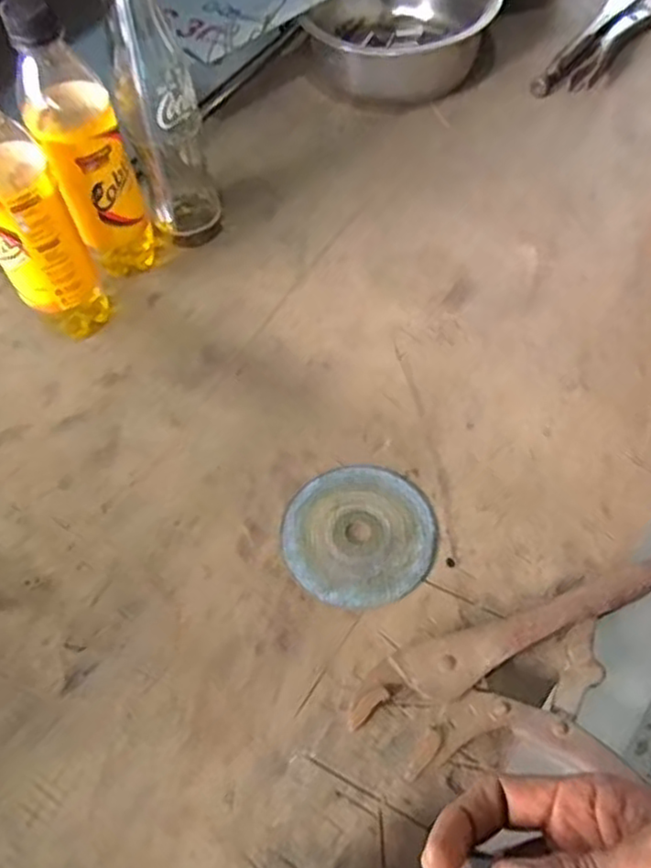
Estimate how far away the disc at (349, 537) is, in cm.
43.2
